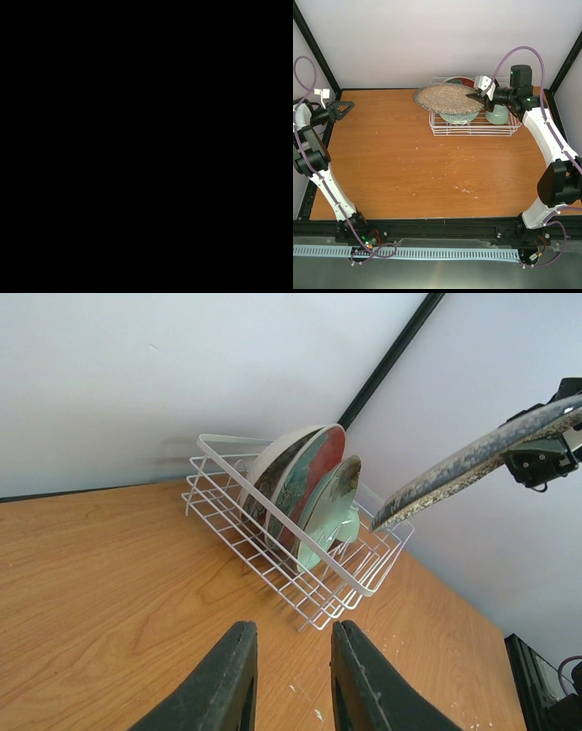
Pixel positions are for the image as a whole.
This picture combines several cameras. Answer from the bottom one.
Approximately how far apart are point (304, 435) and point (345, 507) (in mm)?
165

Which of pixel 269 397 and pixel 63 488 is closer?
pixel 63 488

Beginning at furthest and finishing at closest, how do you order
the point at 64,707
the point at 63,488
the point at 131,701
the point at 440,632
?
the point at 440,632
the point at 63,488
the point at 131,701
the point at 64,707

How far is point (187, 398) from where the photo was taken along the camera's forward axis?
0.490 metres

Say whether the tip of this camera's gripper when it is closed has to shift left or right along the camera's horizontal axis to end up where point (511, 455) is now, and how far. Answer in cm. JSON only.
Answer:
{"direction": "right", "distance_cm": 28.5}

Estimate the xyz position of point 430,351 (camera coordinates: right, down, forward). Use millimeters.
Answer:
(376, -426, 931)

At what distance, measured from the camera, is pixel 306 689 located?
39.7 cm

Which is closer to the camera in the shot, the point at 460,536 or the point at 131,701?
the point at 131,701

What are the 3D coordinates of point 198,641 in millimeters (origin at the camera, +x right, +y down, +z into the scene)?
(-92, 131, 365)

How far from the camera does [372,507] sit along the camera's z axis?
1.067 m

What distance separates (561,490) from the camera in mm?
851

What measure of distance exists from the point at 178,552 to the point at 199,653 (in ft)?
0.464

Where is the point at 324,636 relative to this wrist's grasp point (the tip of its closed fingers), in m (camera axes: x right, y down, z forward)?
(0.050, 0.134, 0.394)

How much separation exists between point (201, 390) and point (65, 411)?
18.7 centimetres

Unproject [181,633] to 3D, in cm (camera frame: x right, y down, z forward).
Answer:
(-10.9, 12.2, 36.1)

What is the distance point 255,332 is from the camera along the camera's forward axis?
49.9cm

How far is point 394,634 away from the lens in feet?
1.963

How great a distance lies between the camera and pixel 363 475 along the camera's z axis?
106.7 centimetres

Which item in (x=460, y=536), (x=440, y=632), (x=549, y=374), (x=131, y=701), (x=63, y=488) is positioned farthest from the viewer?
(x=460, y=536)

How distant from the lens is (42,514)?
0.375 m

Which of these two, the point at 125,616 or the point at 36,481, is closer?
the point at 125,616

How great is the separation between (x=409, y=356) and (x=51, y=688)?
3.355ft

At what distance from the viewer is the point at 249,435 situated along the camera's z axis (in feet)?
2.282

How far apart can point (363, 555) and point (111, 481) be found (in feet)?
1.726

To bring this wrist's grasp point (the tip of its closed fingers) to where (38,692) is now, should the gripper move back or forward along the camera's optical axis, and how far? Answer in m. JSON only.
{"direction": "forward", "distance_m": 0.157}

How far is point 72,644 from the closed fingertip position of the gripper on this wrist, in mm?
275

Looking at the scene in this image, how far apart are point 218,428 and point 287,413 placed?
0.666 ft
